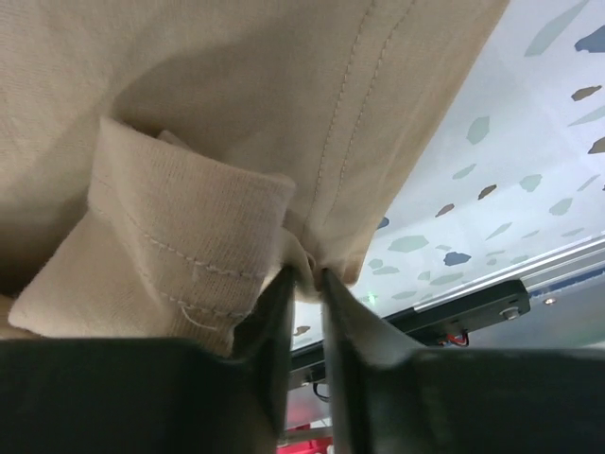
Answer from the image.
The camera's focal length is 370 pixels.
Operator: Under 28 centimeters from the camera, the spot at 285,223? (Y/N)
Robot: Y.
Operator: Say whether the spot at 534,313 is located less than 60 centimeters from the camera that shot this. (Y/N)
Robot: Y.
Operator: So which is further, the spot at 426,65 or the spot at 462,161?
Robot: The spot at 462,161 is the farther one.
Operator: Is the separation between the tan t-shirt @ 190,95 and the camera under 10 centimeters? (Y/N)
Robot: Y.
